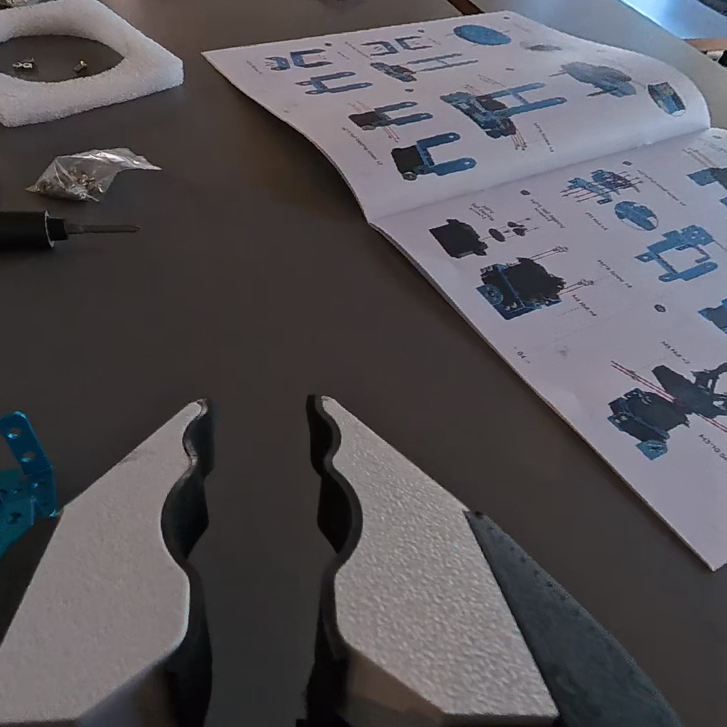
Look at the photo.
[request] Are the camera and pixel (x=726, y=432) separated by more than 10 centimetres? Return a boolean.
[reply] True
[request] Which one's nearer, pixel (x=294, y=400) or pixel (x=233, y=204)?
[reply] Pixel (x=294, y=400) is closer.
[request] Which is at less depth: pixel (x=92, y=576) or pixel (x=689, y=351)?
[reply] Pixel (x=92, y=576) is closer to the camera.
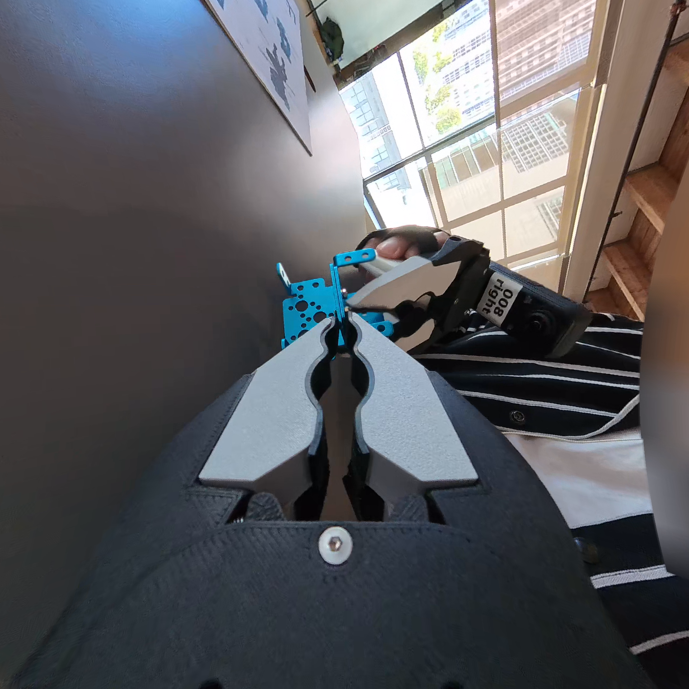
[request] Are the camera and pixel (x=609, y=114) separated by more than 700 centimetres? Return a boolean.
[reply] False
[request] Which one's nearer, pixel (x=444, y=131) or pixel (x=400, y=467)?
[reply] Pixel (x=400, y=467) is closer.
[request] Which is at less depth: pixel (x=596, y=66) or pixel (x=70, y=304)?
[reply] Pixel (x=70, y=304) is closer to the camera.
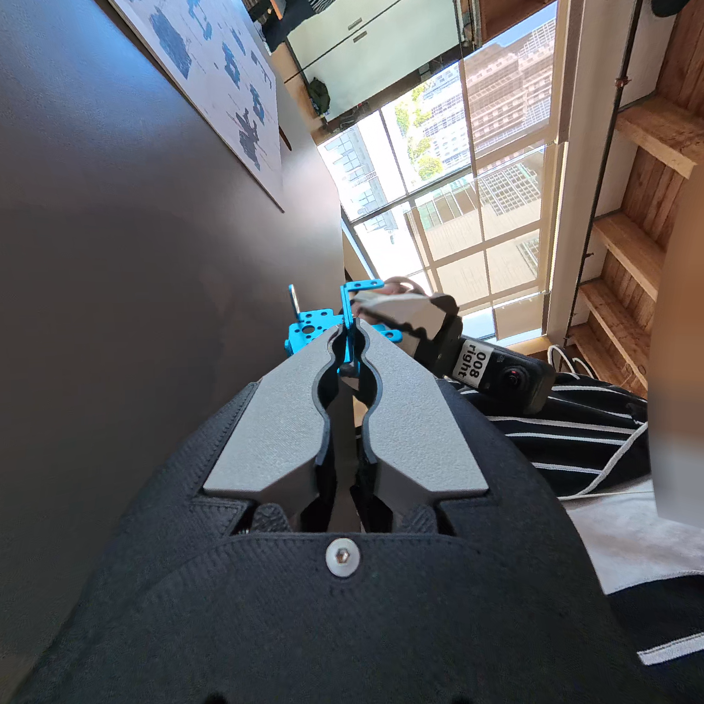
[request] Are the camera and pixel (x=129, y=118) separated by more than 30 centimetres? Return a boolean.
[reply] False
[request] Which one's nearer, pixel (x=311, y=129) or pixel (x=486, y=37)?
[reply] Pixel (x=486, y=37) is closer.
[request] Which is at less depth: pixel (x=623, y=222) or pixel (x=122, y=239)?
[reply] Pixel (x=122, y=239) is closer to the camera.
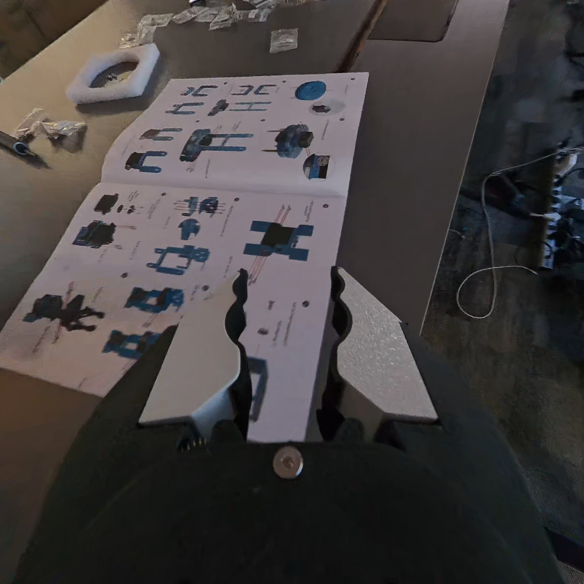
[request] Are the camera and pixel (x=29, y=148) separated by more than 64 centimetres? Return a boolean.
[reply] False
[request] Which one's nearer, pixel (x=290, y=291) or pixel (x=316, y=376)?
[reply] Pixel (x=316, y=376) is closer.
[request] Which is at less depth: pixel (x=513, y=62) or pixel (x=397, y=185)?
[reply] Pixel (x=397, y=185) is closer to the camera.
